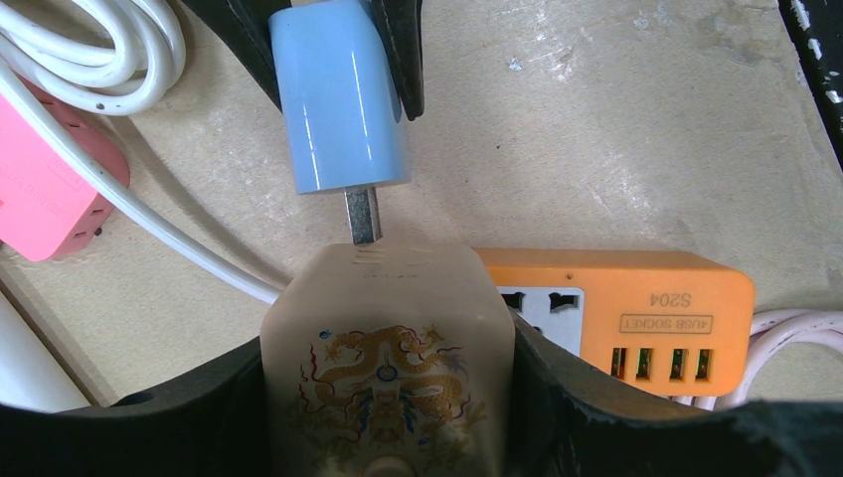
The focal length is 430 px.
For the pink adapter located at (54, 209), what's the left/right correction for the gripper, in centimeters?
left: 13.7 cm

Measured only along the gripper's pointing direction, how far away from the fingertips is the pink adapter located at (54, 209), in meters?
about 0.038 m

